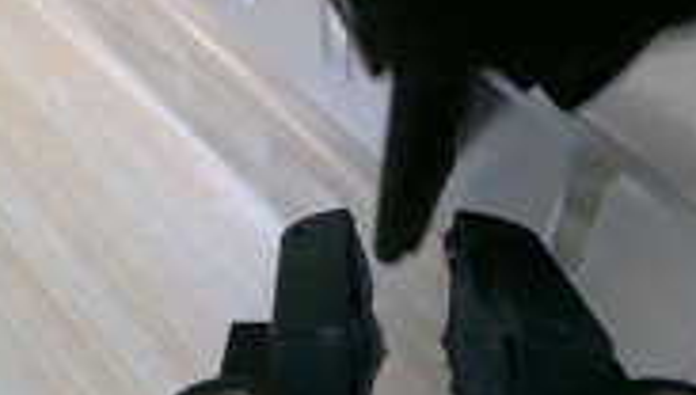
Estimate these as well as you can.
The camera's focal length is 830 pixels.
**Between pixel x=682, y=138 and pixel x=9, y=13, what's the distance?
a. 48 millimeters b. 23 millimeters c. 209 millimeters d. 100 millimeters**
c

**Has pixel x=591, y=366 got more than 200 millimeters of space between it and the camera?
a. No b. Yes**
a

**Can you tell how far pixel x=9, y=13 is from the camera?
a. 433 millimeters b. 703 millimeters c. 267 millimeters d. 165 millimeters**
c

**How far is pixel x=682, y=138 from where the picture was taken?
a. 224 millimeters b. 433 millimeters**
a

